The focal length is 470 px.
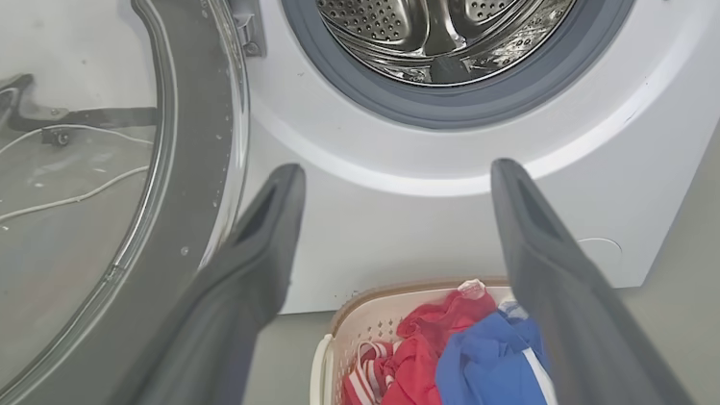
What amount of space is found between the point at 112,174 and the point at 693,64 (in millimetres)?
529

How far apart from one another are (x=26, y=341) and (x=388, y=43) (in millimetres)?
678

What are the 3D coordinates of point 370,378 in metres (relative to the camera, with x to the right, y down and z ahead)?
(0.013, 0.201, 0.570)

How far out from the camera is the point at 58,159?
29.2 cm

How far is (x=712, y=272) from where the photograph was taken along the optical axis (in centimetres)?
72.3

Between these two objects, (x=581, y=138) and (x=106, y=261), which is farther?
(x=581, y=138)

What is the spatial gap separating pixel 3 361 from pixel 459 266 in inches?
18.76

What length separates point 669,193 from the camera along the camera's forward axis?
1.818 feet

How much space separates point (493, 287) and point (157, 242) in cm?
36.8

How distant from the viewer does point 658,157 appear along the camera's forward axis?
51.3 cm

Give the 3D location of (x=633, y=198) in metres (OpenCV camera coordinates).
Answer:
(0.342, -0.002, 0.558)

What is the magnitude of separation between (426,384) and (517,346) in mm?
113

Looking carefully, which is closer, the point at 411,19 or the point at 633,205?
the point at 633,205

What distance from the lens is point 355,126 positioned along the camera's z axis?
51.0 centimetres

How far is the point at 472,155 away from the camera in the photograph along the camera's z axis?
0.53 m

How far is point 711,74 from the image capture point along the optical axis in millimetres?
440

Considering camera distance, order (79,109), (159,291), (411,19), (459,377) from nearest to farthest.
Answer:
(79,109) < (159,291) < (459,377) < (411,19)

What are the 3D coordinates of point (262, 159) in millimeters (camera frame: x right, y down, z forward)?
(-101, -46, 505)

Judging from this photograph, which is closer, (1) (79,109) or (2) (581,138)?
(1) (79,109)

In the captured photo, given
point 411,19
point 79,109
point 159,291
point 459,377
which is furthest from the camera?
point 411,19

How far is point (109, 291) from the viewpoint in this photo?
343 millimetres

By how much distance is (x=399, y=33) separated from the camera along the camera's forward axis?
817 mm

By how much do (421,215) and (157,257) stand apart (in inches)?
11.86
